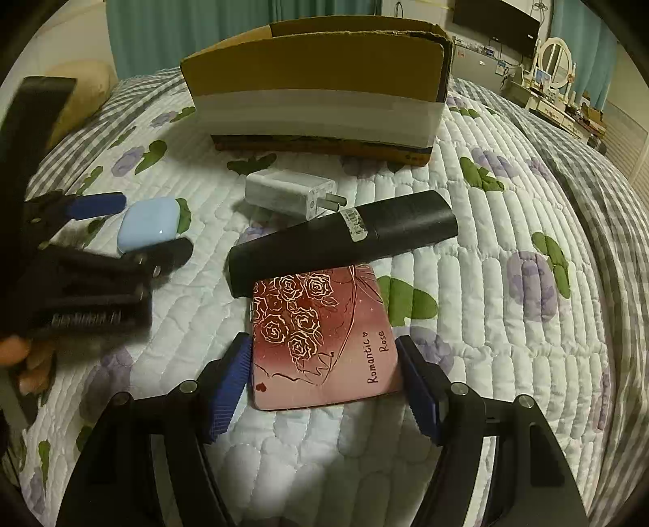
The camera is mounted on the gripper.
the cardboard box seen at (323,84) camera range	13.7 centimetres
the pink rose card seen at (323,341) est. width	6.5 centimetres
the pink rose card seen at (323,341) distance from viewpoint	11.0 centimetres
